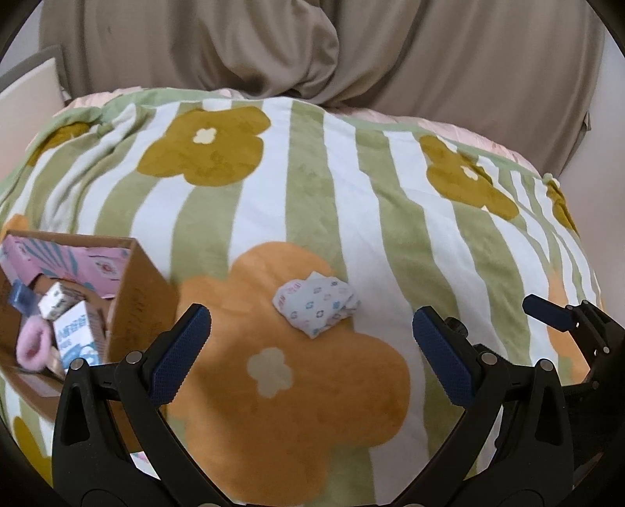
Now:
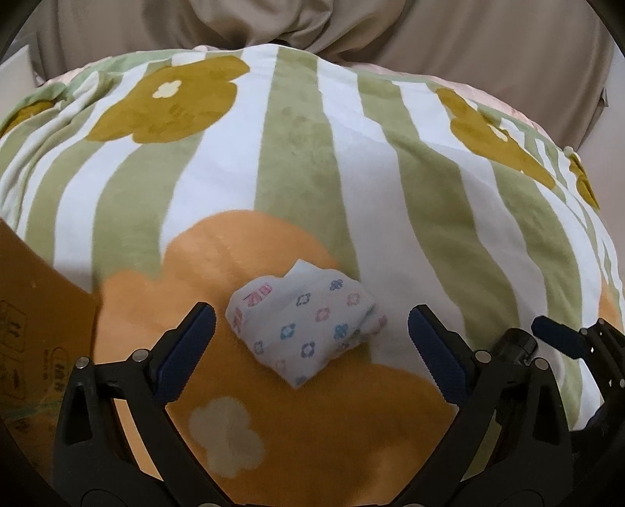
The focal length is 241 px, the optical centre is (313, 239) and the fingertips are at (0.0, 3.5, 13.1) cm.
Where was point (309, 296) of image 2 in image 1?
[320, 288]
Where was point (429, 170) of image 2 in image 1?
[401, 212]
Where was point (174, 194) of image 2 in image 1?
[233, 228]
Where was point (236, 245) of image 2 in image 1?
[276, 262]
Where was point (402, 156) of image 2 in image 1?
[382, 202]
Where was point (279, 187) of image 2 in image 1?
[300, 226]
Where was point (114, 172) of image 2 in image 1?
[181, 208]
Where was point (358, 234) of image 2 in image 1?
[348, 256]
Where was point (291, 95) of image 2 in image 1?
[305, 151]
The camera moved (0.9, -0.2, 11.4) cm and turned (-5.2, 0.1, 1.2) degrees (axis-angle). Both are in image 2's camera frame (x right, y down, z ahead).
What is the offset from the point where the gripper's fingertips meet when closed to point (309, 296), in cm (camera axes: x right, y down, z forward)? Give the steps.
Same point in image 1: (320, 288)
Lens distortion: small
Without the rotation = (320, 288) rotated by (5.2, -0.1, -1.2) degrees = (320, 265)
Shift in y = 265 - 296 = -31 px
Pixels from centre = 265 - 239 = 26 px
Depth = (focal length * move down - pixels from centre * move ahead) / shift = (241 * (-0.2) - 26 * 11.4) / (-31) = (-48.2 - 296.4) / (-31) = -344.6 / (-31) = 11.1 cm
Right of the camera = (x - centre x) * depth / focal length = (309 - 313) * 11.1 / 241 = -0.2 cm
Down from the camera = (y - centre y) * depth / focal length = (296 - 239) * 11.1 / 241 = 2.6 cm
Offset = (right, down, depth) - fingertips = (-0.2, 2.6, 11.1) - (0.0, 3.5, 13.1) = (-0.2, -0.9, -2.0) cm
If I closed now, would that point be between the fingertips? maybe
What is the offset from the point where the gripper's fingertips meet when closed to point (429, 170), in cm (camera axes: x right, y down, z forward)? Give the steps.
Same point in image 1: (401, 212)
Lens distortion: too large to triangulate
Depth ≈ 22.3 cm
Right of the camera ≈ 12.0 cm
Down from the camera ≈ -7.2 cm
Offset = (right, down, depth) - fingertips = (12.0, -7.2, 22.3) - (0.0, 3.5, 13.1) = (12.0, -10.7, 9.2) cm
If I closed now, would that point be between the fingertips? no
